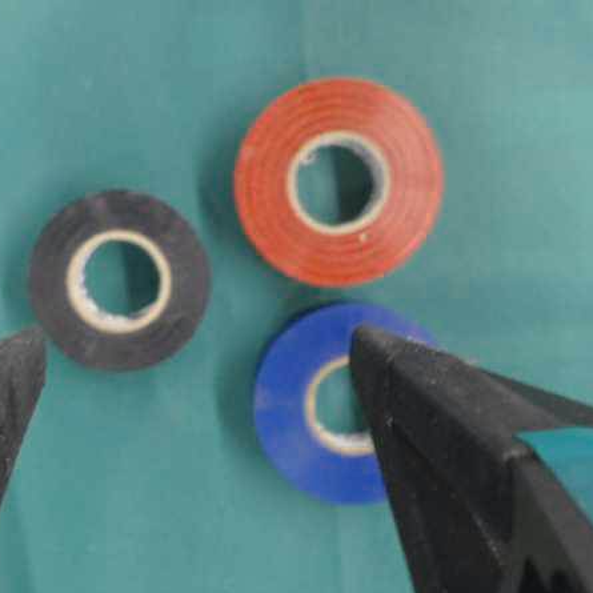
Jaw opening for the black tape roll at (x=104, y=340) in cm? Reply in plain English. In reality, the black tape roll at (x=104, y=340) is 6.7 centimeters wide.
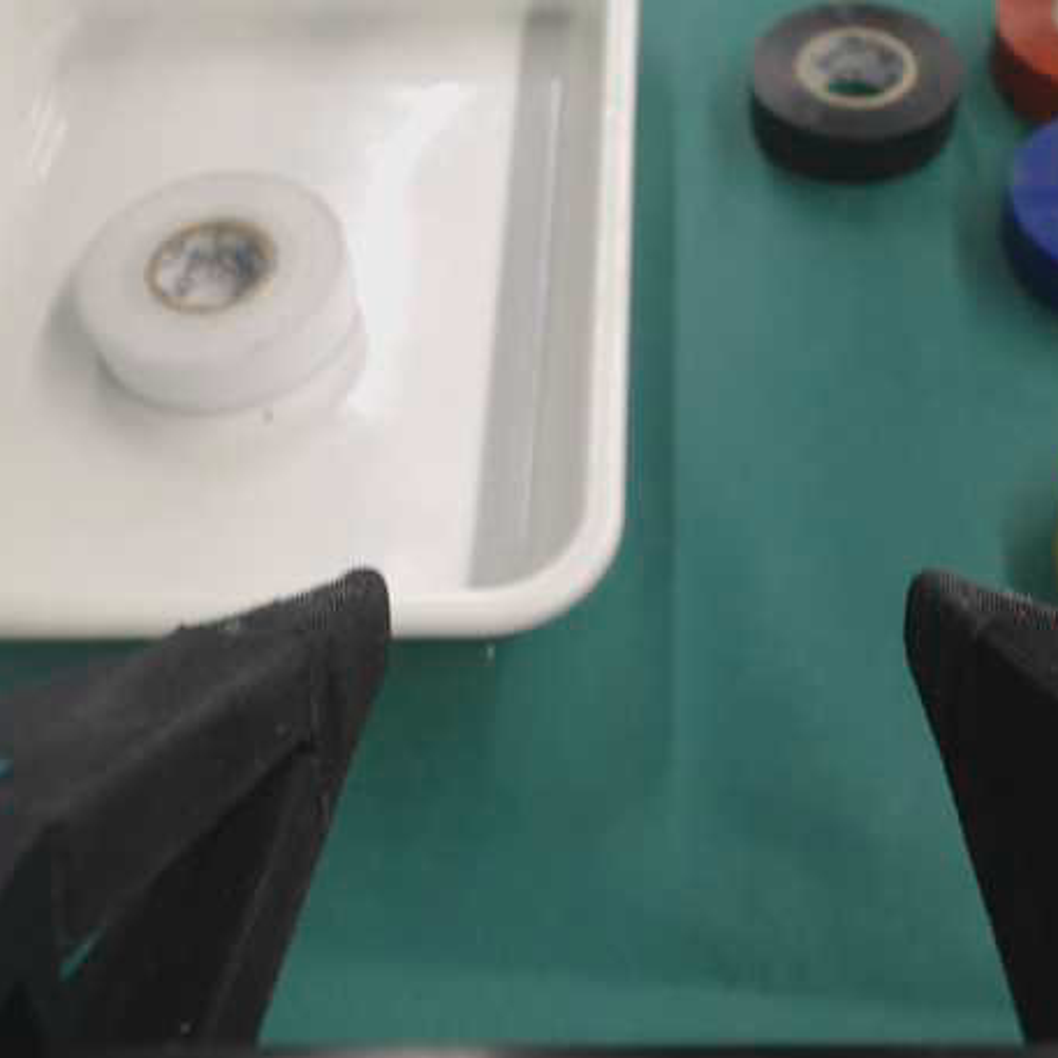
Jaw opening for the white tape roll at (x=214, y=295) in cm? Reply in plain English. In reality, the white tape roll at (x=214, y=295) is 7.3 centimeters wide.
